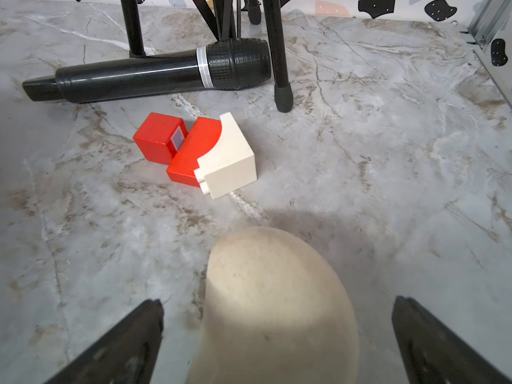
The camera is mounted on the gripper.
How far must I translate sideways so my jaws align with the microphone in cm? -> Just about 4.9 cm left.
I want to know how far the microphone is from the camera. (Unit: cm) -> About 23.1 cm from the camera.
